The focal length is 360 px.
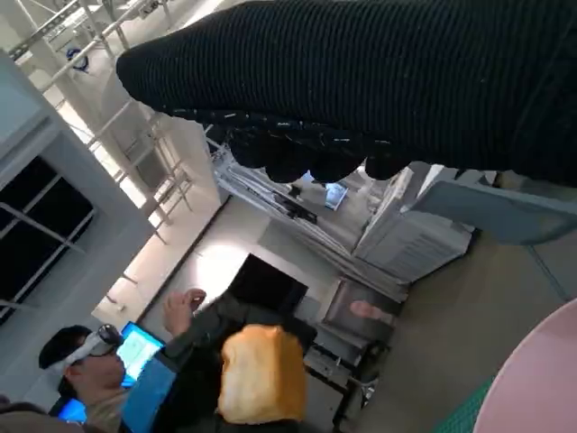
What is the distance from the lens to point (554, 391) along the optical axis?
0.23 metres

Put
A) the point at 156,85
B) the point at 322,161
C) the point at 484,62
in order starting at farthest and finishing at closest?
the point at 322,161 > the point at 156,85 > the point at 484,62

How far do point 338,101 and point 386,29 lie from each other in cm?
1.7

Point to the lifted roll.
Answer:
[261, 373]

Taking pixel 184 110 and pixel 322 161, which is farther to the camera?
pixel 322 161

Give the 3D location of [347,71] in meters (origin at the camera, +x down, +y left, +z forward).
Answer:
(-0.030, -0.013, 0.076)

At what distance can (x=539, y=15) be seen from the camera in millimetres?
59

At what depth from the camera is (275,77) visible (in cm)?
8.2

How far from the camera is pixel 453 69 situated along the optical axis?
0.07 m

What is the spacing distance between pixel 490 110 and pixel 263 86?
0.05m

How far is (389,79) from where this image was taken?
74 mm

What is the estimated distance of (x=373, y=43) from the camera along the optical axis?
0.242ft

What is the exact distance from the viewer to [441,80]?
0.07m

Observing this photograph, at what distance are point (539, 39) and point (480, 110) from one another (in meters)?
0.01

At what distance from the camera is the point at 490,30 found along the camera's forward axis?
64 mm

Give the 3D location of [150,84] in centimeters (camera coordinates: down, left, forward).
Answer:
(-3.4, 3.6, 9.4)

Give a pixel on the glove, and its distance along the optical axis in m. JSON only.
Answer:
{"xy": [379, 91], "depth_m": 0.075}

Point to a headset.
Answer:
[94, 342]

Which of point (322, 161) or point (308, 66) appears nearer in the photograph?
point (308, 66)
